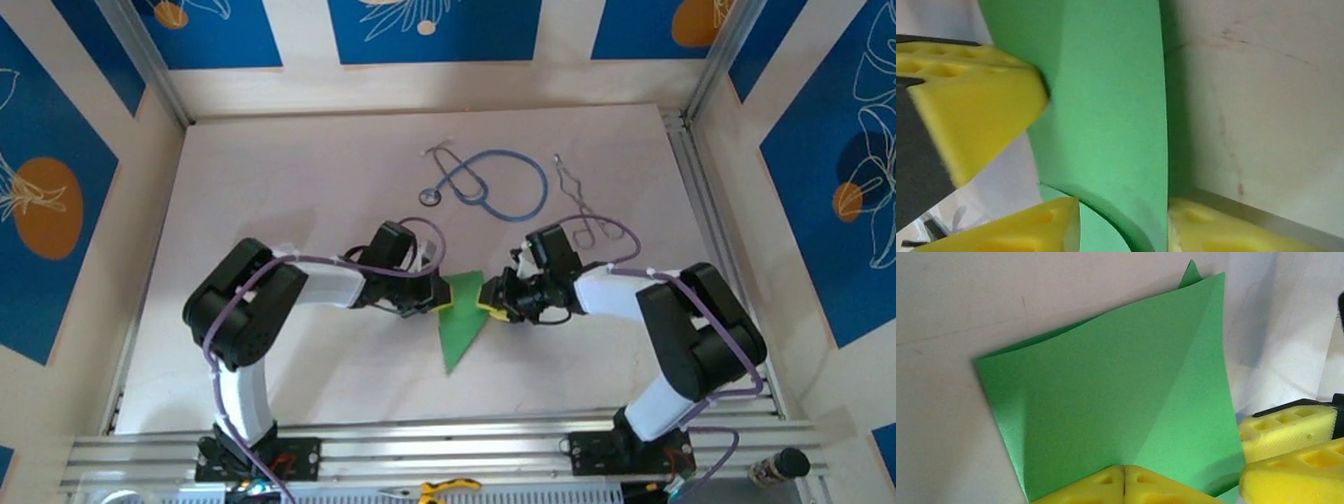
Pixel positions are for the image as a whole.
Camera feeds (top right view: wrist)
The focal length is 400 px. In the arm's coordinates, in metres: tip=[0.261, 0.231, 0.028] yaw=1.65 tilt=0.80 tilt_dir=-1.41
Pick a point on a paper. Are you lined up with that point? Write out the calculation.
Paper: at (1096, 55)
Where the gripper would land if lowered straight down: (1161, 183)
Gap right in the image ~ -0.027 m
Gap up in the image ~ 0.027 m
Image right, in the arm's axes = (cos(yaw), sin(yaw)) = (cos(1.65), sin(1.65)) = (-0.079, 0.997)
Image up, in the arm's axes = (-sin(yaw), cos(yaw)) = (-0.997, -0.079)
Move = gap right * image right + gap up * image up = -0.027 * (-0.079, 0.997) + 0.027 * (-0.997, -0.079) = (-0.025, -0.029) m
Target = tip + move = (0.261, 0.231) + (-0.025, -0.029) = (0.236, 0.202) m
Length of the move = sqrt((-0.025)**2 + (-0.029)**2) = 0.038 m
Lined up (within 0.02 m)? 0.038 >= 0.02, so no
